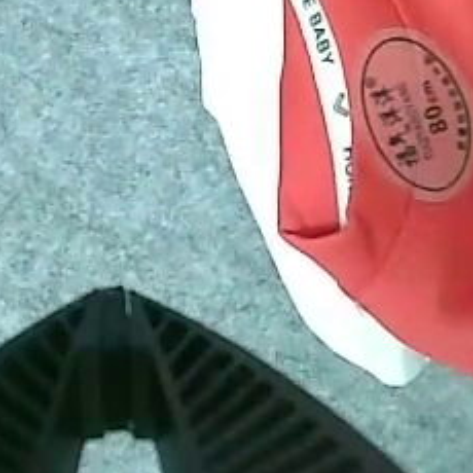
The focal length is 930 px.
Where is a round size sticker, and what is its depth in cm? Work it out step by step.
Pixel: (420, 112)
Endpoints: (372, 47), (463, 179)
Span in pixels = sqrt((463 - 372)^2 + (179 - 47)^2) = 160 px
Physical span ≈ 3.4 cm
Distance = focal length * physical span / span in pixels = 930 * 3.4 / 160 = 19.8 cm
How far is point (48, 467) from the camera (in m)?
0.099
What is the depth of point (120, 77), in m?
0.268
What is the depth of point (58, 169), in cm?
27.4
